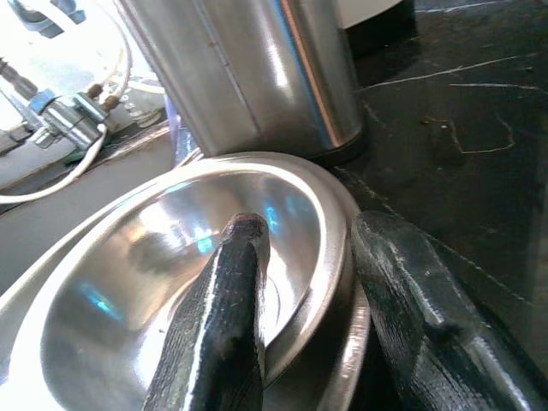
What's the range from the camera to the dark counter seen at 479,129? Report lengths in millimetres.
around 186 millimetres

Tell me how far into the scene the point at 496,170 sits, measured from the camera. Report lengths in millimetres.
around 158 millimetres

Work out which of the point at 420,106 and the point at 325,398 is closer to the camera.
the point at 325,398

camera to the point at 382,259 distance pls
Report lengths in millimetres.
around 74 millimetres

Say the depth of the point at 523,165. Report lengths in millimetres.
around 153 millimetres

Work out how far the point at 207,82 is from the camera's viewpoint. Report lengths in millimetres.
around 197 millimetres

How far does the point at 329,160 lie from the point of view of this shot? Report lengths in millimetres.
around 215 millimetres

